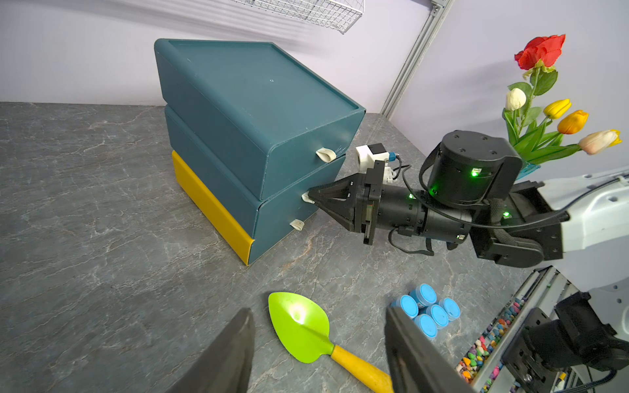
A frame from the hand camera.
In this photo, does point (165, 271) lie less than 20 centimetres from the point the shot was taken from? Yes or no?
no
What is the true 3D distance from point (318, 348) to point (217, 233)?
22.7 centimetres
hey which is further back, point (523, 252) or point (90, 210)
point (90, 210)
